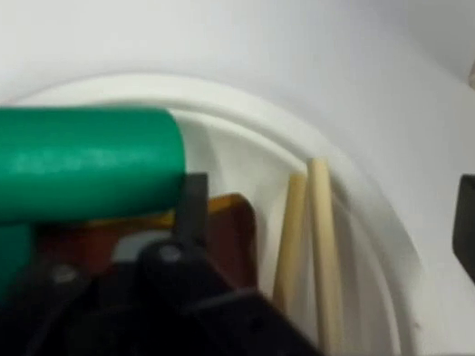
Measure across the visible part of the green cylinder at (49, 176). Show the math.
Real size ≈ 2.7 cm
Edges: (49, 108), (50, 221)
Apparent size = √((50 - 49)² + (221 - 108)²) = 113 px
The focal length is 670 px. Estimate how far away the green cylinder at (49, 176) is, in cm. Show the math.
Distance from the camera = focal length · real size / apparent size = 670 · 2.7 / 113 = 16.0 cm
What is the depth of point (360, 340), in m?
0.186
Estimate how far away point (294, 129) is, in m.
0.198
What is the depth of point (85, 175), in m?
0.153
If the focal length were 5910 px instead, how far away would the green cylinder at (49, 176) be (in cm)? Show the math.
Distance from the camera = focal length · real size / apparent size = 5910 · 2.7 / 113 = 141.2 cm
